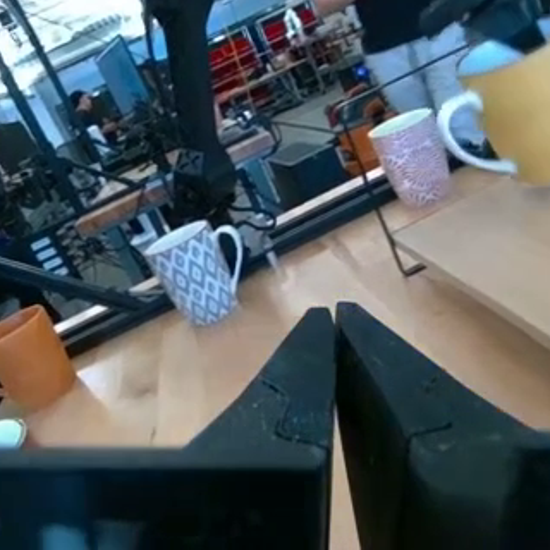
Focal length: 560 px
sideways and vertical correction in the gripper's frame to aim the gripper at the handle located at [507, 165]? Right: 0.187 meters and down: 0.053 meters.
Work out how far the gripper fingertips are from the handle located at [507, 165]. Approximately 0.433 meters.
